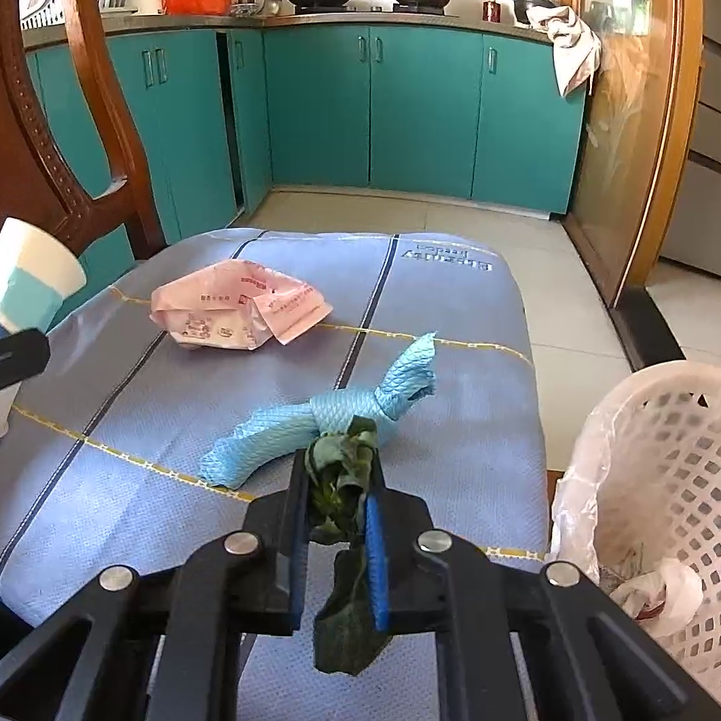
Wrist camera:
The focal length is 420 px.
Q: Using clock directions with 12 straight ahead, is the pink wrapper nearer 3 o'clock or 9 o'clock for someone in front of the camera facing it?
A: 3 o'clock
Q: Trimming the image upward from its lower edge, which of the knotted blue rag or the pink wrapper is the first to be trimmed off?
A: the knotted blue rag
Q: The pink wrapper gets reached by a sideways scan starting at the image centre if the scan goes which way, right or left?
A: left
